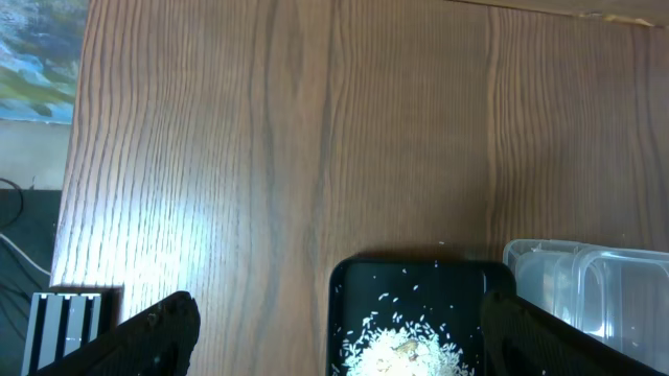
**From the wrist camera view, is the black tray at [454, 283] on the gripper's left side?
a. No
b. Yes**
a

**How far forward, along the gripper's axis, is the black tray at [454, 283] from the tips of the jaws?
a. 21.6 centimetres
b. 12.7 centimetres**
a

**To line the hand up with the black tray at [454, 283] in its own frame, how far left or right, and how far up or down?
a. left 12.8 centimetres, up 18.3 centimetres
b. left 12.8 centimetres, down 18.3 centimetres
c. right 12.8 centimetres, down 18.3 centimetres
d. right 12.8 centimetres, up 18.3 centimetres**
c

